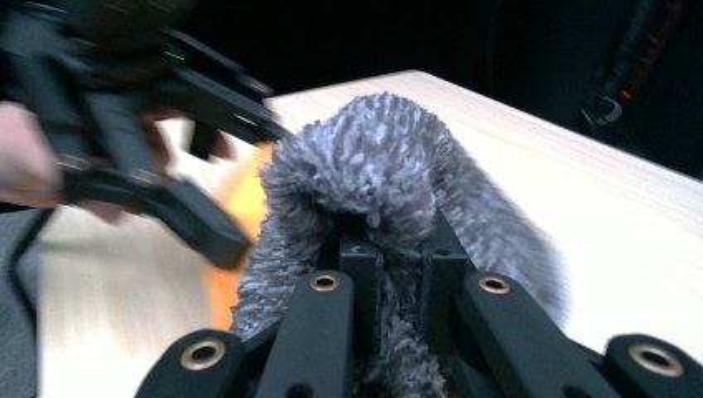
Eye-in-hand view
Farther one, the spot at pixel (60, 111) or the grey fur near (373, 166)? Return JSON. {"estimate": "spot at pixel (60, 111)"}
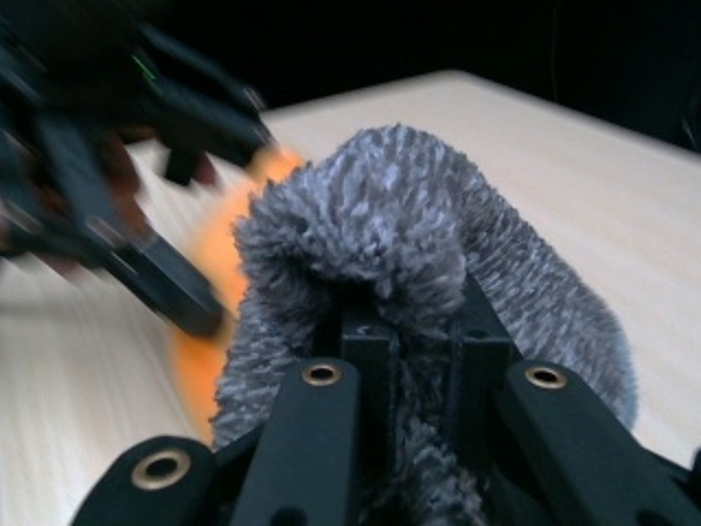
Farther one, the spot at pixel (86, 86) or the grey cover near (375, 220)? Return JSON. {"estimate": "spot at pixel (86, 86)"}
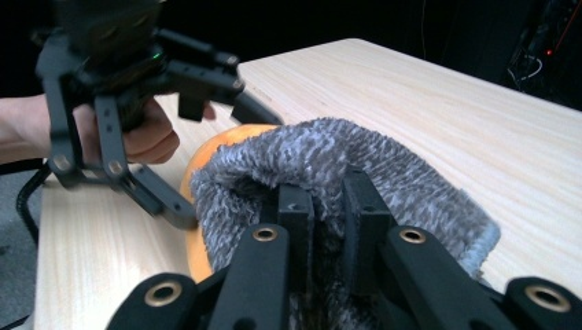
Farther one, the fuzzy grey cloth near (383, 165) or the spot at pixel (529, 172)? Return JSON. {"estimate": "spot at pixel (529, 172)"}
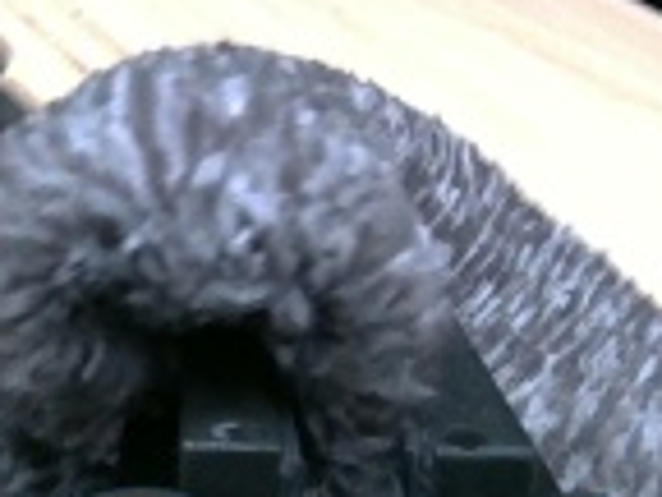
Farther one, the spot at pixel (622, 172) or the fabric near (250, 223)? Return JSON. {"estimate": "spot at pixel (622, 172)"}
